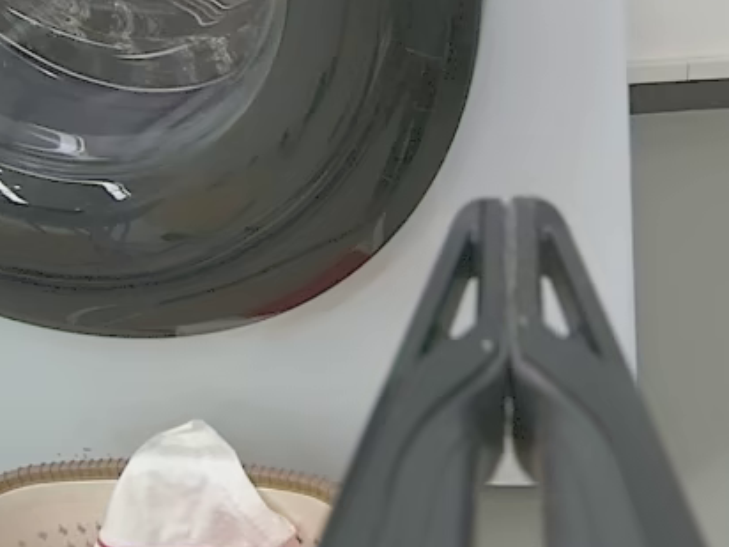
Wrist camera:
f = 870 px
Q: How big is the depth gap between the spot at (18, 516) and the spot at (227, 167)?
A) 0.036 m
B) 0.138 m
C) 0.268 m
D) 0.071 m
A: B) 0.138 m
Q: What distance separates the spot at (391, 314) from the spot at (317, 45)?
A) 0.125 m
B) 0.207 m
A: B) 0.207 m
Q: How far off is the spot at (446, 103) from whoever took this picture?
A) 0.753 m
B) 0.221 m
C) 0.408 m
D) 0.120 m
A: C) 0.408 m
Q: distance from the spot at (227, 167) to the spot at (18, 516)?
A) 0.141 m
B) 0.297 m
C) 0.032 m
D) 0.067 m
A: B) 0.297 m
